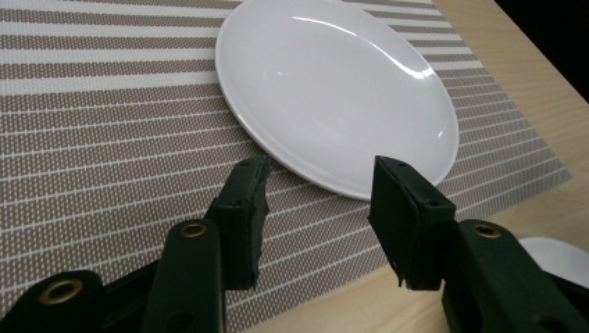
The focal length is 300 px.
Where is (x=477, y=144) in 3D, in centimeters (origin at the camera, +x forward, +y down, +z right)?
(27.8, -2.0, 16.9)

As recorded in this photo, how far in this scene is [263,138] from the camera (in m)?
0.180

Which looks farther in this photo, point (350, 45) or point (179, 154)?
point (350, 45)

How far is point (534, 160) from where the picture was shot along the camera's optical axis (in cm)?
30.0

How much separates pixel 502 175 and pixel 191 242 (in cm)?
29.3

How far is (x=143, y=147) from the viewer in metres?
0.170

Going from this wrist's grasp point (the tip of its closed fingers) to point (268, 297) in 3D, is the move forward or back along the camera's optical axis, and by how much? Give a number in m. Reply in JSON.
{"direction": "forward", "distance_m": 0.042}

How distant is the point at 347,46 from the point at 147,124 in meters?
0.187

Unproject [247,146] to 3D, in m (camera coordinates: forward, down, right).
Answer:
(0.194, -0.013, -0.030)

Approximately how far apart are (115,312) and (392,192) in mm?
72

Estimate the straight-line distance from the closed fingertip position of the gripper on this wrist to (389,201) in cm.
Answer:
3.2

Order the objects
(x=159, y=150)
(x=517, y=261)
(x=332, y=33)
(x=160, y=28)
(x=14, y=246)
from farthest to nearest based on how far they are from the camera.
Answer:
(x=332, y=33)
(x=160, y=28)
(x=159, y=150)
(x=14, y=246)
(x=517, y=261)

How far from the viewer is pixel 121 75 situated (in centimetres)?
18.7

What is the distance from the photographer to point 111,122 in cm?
17.0

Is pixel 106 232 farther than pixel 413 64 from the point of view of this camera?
No

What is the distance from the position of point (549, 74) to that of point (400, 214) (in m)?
0.486

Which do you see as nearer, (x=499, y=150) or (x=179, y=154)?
(x=179, y=154)

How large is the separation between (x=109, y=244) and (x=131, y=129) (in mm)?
66

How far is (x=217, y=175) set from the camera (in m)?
0.177

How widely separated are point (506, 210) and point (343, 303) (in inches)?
6.91

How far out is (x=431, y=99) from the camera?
26.7 centimetres

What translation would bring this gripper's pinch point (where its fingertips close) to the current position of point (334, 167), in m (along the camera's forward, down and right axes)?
(0.085, -0.007, 0.016)

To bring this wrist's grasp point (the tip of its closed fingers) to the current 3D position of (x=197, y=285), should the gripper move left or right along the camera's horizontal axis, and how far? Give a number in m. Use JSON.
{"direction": "left", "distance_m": 0.027}

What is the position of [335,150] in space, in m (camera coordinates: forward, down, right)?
(0.212, -0.011, 0.029)

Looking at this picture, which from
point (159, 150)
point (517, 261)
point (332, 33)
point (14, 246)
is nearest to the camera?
point (517, 261)

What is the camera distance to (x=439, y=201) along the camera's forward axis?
0.241ft

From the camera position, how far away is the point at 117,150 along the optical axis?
0.539 feet
